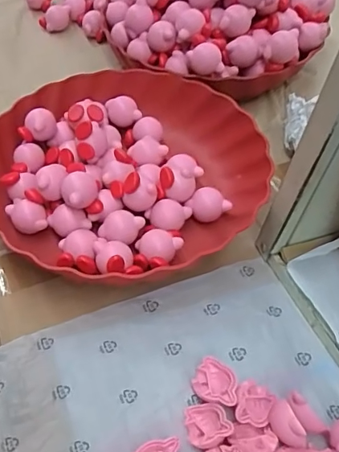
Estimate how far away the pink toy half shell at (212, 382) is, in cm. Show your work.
Edge pixels: (213, 358), (213, 403)
Actual span ~ 3.0 cm
Span in the image = 403 - 358 = 45 px
Focal length ~ 460 px
Distance from the camera = focal length * actual span / span in the image = 460 * 3.0 / 45 = 30.7 cm
